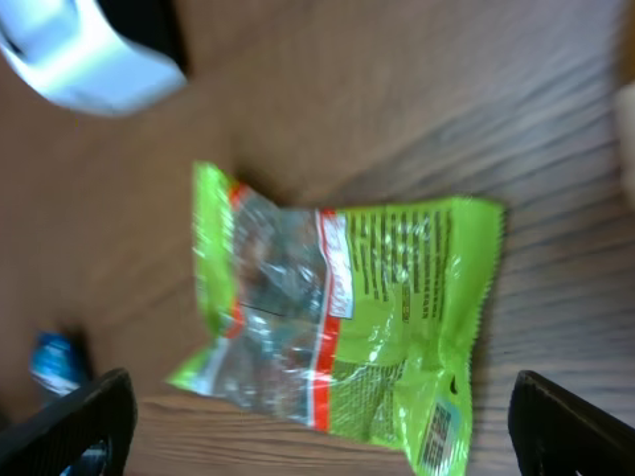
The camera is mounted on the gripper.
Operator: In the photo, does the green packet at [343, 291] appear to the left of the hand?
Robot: no
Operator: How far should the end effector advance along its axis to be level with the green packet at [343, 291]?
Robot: 4.4 in or so.
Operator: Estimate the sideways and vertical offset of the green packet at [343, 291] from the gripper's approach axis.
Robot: Go 0.4 in to the right and 1.7 in down.
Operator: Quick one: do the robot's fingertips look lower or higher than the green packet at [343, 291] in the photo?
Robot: The robot's fingertips are lower in the photo.
